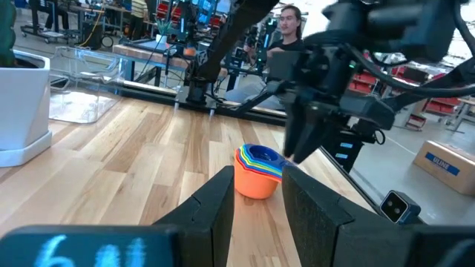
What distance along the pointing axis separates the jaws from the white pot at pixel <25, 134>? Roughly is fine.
Approx. 8 inches.
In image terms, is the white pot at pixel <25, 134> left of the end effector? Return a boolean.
True
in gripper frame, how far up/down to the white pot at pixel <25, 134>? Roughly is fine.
Down: 2 inches.
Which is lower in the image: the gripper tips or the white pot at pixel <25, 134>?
The gripper tips.
